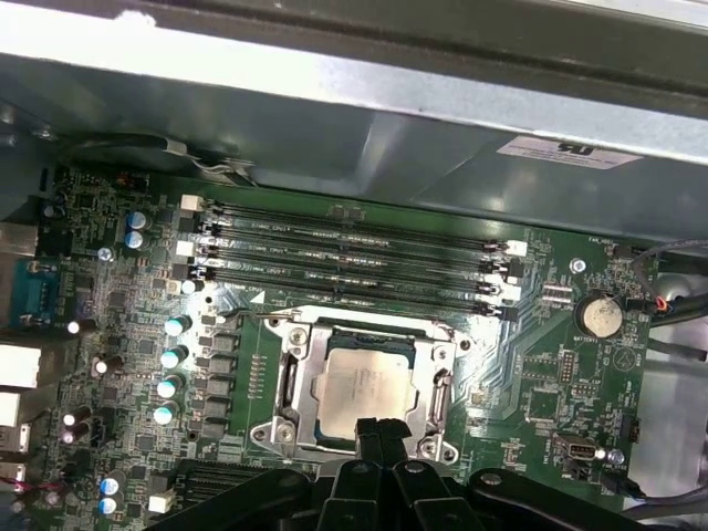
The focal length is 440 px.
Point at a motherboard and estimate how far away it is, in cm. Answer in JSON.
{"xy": [245, 321], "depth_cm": 21.0}
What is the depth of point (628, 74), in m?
0.064
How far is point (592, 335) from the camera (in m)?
0.220
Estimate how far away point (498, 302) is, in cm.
21.2
